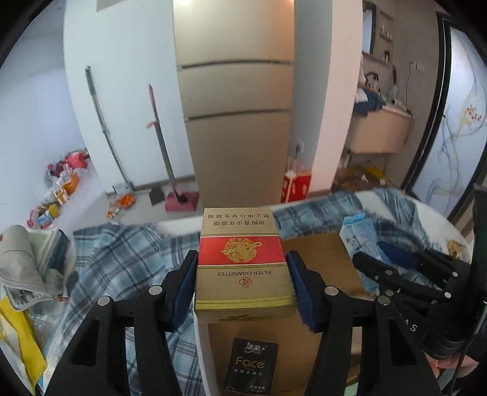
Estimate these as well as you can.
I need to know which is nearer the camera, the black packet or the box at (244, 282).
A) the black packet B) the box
B
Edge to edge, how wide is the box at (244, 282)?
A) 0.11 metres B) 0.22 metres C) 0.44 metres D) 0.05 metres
D
